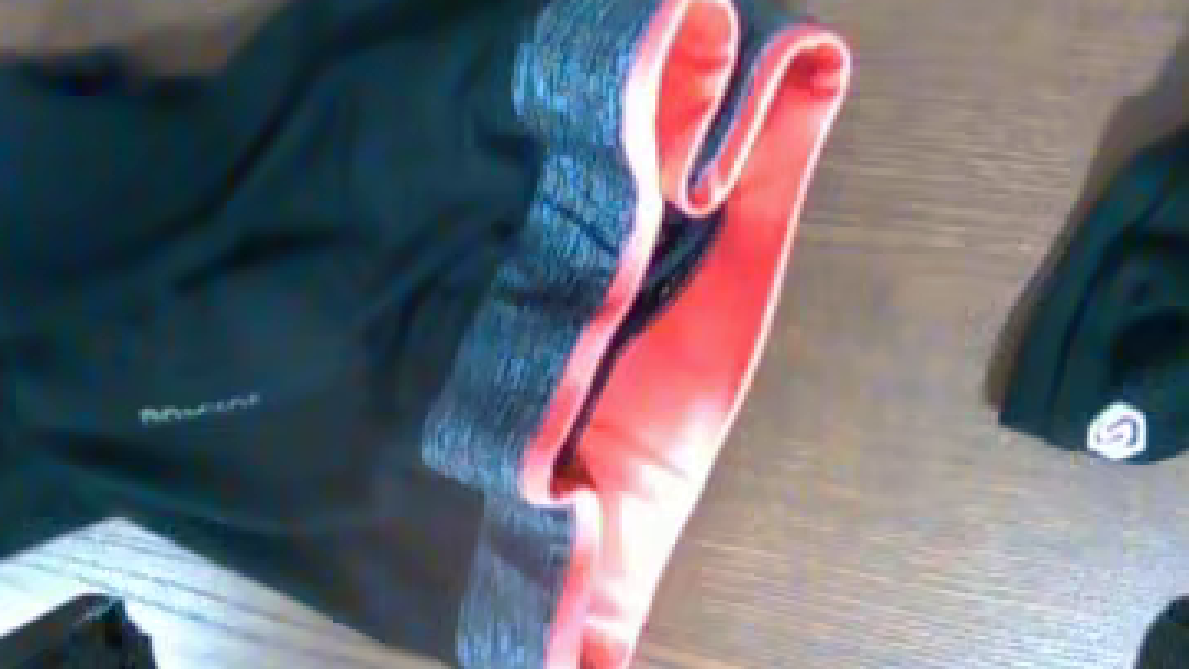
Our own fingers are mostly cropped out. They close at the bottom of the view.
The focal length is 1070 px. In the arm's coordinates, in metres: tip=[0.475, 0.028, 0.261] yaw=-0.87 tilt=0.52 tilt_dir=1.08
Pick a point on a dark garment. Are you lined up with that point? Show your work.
Dark garment: at (235, 304)
Where the gripper would land: (805, 412)
Offset right in the image ≈ -0.186 m
Offset up in the image ≈ 0.034 m
Image right, in the arm's axes = (cos(yaw), sin(yaw)) = (cos(-0.87), sin(-0.87)) = (0.645, -0.764)
Image up, in the arm's axes = (-sin(yaw), cos(yaw)) = (0.764, 0.645)
Move = offset right × image right + offset up × image up = -0.186 × (0.645, -0.764) + 0.034 × (0.764, 0.645) = (-0.094, 0.164) m
Goal = tip + move = (0.475, 0.028) + (-0.094, 0.164) = (0.381, 0.192) m
Length of the move = √((-0.094)² + 0.164²) = 0.189 m
Lined up (within 0.02 m)? 0.189 ≥ 0.02, so no
